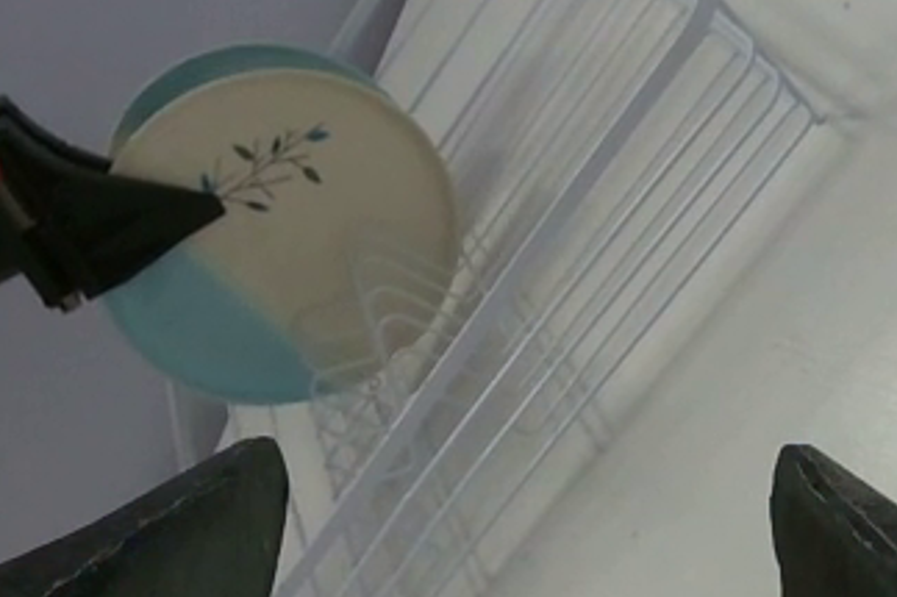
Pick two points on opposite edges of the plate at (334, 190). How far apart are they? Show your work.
Physical span: about 21.1 cm
Opposite edges: (278, 404), (291, 49)
Span in the image = sqrt((291 - 278)^2 + (404 - 49)^2) = 355 px
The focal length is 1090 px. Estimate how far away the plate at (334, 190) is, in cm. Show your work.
Distance from the camera = focal length * physical span / span in the image = 1090 * 21.1 / 355 = 64.8 cm
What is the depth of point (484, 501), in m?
0.61
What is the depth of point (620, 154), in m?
0.61
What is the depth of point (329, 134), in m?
0.62
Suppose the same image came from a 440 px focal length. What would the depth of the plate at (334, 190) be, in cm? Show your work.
Distance from the camera = focal length * physical span / span in the image = 440 * 21.1 / 355 = 26.2 cm
